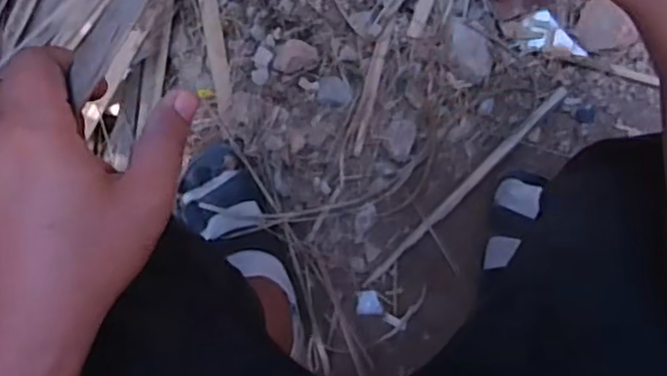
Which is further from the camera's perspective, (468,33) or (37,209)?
(468,33)

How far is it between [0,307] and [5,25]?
1.901 feet

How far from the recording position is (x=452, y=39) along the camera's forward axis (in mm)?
755

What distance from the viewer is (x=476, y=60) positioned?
0.764 meters

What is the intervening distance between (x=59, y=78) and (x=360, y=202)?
20.96 inches

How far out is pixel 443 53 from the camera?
76.7cm

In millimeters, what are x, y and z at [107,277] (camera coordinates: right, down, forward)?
(-98, 39, 295)

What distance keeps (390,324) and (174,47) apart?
16.67 inches

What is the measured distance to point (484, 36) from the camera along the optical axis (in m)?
0.765

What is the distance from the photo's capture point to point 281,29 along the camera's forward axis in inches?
32.91

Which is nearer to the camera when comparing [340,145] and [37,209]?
[37,209]

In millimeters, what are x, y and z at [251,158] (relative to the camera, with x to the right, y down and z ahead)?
(-98, -35, 807)

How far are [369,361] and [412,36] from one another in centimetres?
38.2

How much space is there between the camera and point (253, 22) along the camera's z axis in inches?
32.92

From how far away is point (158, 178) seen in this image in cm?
31.5

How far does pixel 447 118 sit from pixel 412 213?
118 mm

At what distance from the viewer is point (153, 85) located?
2.679ft

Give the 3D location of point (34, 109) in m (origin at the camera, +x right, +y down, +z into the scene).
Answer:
(-0.128, -0.033, 0.287)

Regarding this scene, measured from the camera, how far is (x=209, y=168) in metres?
0.840

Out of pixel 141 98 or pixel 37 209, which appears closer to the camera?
pixel 37 209

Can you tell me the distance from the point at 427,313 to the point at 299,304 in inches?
5.91
